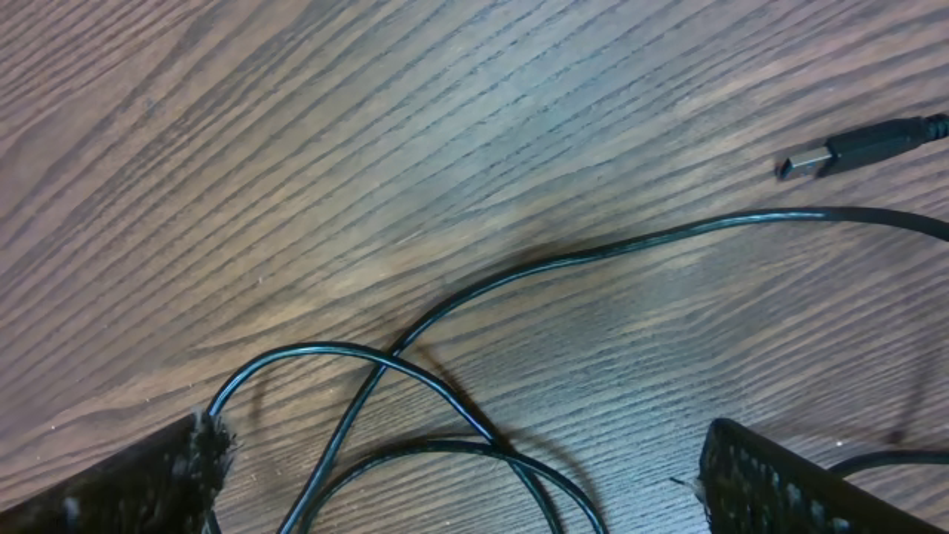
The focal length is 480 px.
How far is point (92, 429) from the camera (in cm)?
22.7
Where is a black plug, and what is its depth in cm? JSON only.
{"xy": [868, 146], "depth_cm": 16.2}
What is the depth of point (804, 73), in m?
0.166
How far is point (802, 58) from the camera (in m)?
0.166
